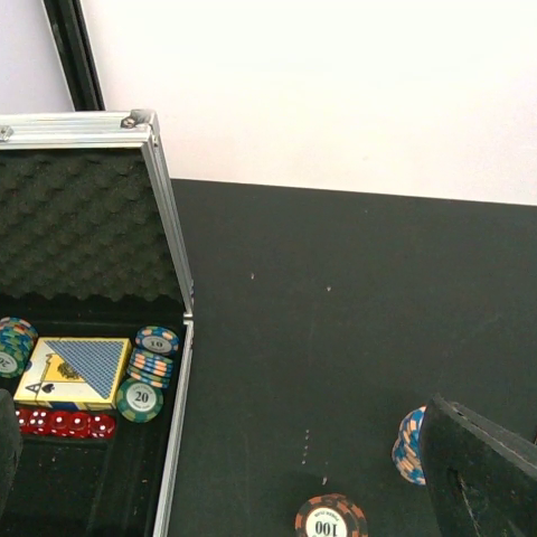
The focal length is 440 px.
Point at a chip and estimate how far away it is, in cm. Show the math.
Location: (329, 515)
Edge pixels: (297, 515), (364, 515)
Size in the image = 364 − 297 = 67 px
Physical size ≈ 4.7 cm
Distance = focal length × physical size ÷ size in the image = 440 × 4.7 ÷ 67 = 30.9 cm
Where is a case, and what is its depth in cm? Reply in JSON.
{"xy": [40, 218], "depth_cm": 33.2}
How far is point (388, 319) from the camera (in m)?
0.450
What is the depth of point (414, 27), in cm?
45.2
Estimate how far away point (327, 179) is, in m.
0.602
